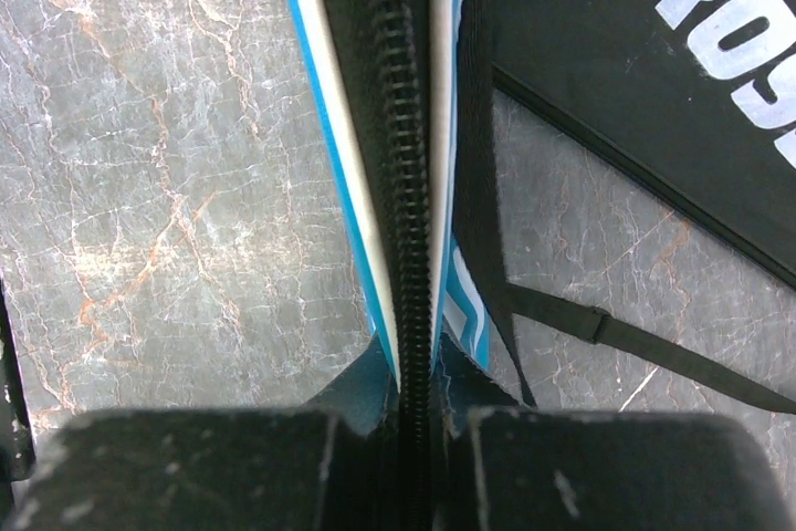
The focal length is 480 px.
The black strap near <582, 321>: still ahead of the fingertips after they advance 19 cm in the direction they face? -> no
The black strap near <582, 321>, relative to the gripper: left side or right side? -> right
